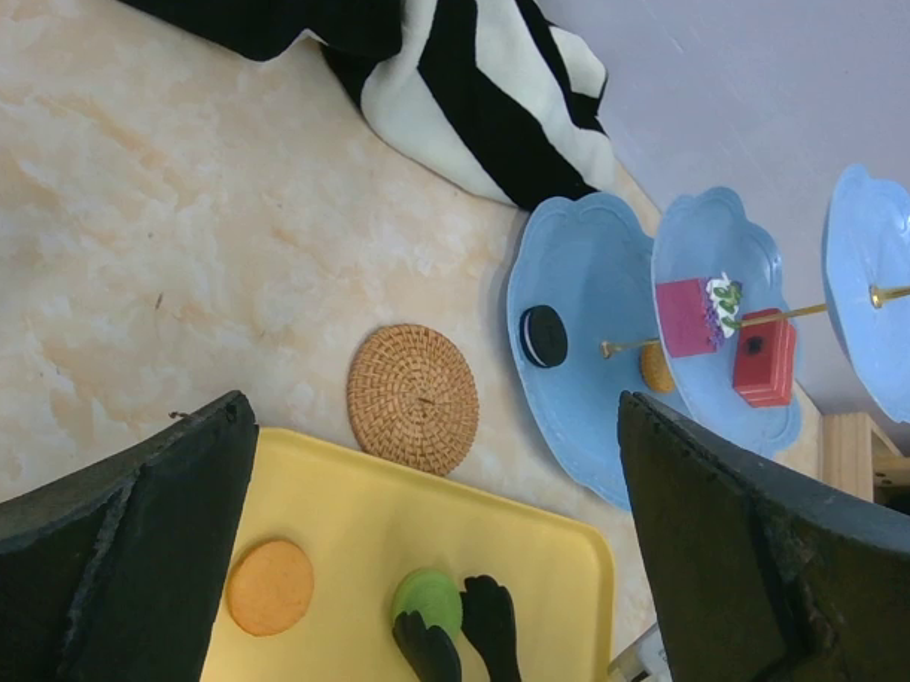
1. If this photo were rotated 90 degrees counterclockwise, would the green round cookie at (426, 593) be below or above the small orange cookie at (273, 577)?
Above.
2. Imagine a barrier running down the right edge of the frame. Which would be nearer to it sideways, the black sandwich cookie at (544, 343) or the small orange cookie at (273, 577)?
The black sandwich cookie.
